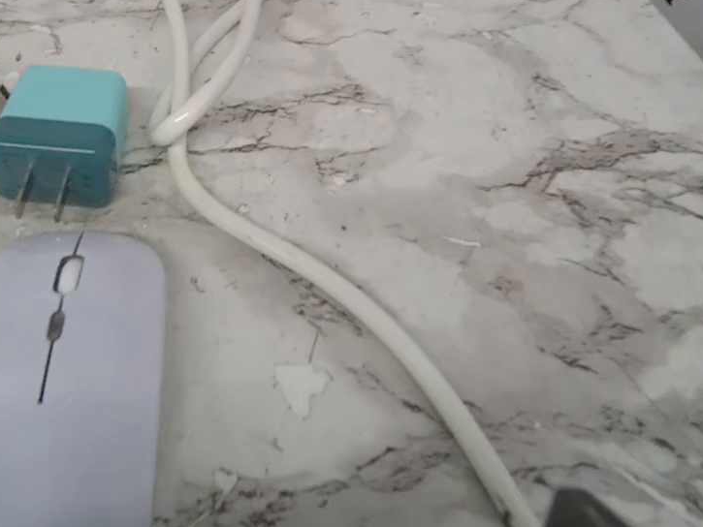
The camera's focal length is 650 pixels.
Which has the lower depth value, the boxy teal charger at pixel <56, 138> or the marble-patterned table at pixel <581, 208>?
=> the boxy teal charger
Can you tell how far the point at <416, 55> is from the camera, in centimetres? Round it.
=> approx. 31 cm
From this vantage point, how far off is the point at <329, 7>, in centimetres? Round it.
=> approx. 32 cm
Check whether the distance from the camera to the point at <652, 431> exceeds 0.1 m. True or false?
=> true
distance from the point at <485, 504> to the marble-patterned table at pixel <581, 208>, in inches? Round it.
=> approx. 5 in
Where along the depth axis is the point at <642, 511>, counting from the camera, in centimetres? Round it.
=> approx. 20 cm
